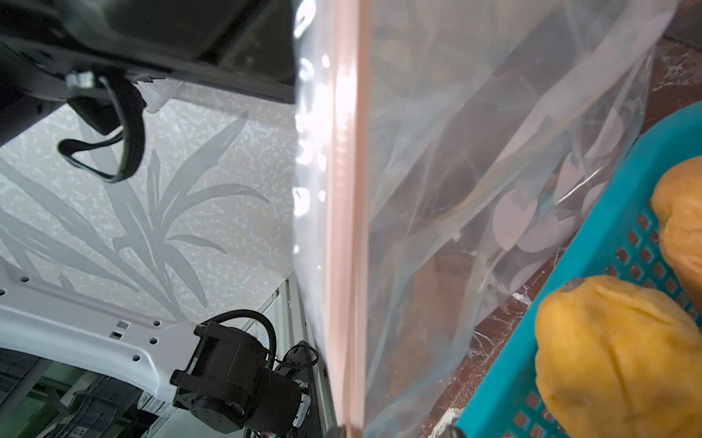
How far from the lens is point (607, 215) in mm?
161

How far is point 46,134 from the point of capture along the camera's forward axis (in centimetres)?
57.4

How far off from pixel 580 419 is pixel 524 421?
0.04 meters

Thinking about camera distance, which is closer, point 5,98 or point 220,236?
point 5,98

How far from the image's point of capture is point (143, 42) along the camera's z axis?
0.239 feet

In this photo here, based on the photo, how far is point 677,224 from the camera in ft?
0.45

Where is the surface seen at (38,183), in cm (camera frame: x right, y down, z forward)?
(-47.5, -4.7, 59.3)

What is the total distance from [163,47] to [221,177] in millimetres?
593

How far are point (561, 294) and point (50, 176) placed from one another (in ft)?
2.36

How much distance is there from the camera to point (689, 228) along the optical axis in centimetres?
13.4

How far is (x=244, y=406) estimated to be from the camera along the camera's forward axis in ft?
1.17

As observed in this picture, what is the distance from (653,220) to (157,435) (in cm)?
91.9

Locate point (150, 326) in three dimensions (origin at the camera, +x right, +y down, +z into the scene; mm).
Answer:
(-190, 98, 348)

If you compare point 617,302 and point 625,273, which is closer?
point 617,302

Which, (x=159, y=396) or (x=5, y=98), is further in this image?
(x=159, y=396)

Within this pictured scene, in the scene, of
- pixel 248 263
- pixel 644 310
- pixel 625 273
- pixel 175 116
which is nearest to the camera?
pixel 644 310

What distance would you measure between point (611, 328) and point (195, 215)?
0.66 m

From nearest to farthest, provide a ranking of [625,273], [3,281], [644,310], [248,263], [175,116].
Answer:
[644,310] → [625,273] → [3,281] → [175,116] → [248,263]

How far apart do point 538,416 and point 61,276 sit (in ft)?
2.52

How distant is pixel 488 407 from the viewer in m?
0.15

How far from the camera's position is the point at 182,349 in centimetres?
34.9

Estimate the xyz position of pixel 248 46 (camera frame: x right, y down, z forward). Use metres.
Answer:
(-0.022, -0.035, 0.081)

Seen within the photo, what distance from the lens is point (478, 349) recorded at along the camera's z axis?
0.946 feet
